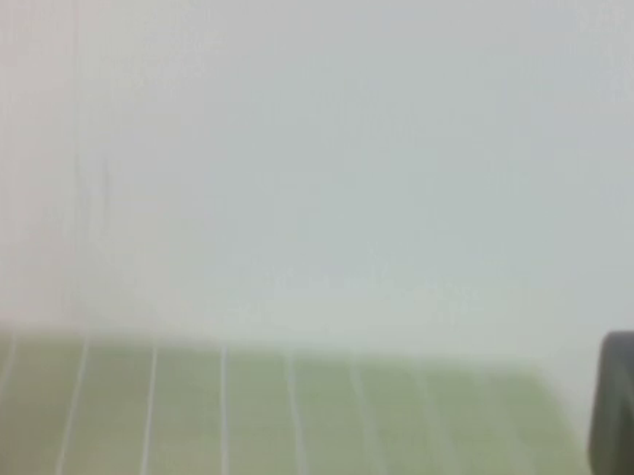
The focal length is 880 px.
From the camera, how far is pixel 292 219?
615 mm

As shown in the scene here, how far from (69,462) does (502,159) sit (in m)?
0.34

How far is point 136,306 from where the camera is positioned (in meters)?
0.64

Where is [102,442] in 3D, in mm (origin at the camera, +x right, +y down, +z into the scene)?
(-130, 124, 543)

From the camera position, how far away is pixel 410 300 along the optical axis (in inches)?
25.44

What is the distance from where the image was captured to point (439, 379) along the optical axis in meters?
0.64

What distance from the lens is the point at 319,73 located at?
57.0 cm

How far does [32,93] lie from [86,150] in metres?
0.05

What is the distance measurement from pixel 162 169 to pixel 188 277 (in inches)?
3.28

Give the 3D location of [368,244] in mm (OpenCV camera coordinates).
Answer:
(36, 5, 625)

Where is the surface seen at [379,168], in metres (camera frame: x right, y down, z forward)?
(0.043, -0.047, 0.600)

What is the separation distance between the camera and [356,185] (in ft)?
1.99

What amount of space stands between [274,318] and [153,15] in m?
0.23

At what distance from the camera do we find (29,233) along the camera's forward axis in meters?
0.61

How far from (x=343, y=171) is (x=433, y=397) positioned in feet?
0.56

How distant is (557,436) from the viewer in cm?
59.9

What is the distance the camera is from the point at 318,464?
0.55 metres

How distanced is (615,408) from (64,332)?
0.58 m
